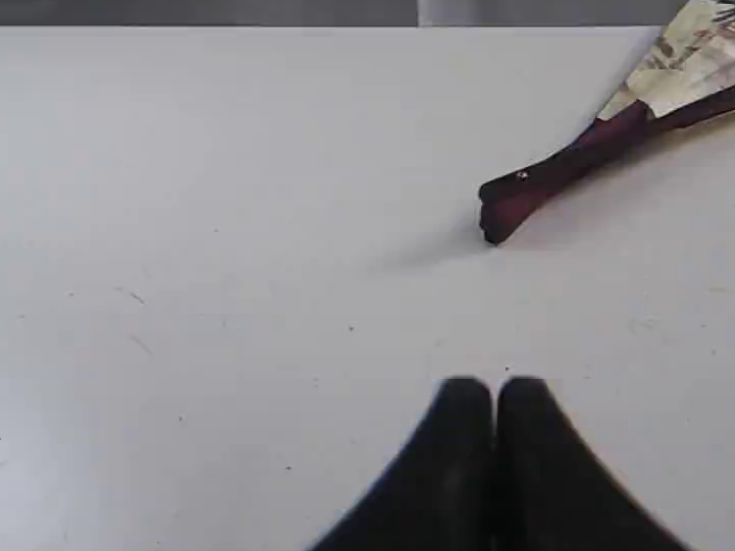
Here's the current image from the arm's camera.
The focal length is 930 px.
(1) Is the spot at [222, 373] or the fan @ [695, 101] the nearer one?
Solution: The spot at [222, 373].
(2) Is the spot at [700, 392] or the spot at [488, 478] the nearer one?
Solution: The spot at [488, 478].
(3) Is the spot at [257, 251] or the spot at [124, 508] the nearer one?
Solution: The spot at [124, 508].
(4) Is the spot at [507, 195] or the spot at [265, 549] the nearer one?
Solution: The spot at [265, 549].
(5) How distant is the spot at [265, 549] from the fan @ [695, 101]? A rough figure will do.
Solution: 0.35 metres.
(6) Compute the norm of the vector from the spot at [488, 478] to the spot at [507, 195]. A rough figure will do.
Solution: 0.38 metres.
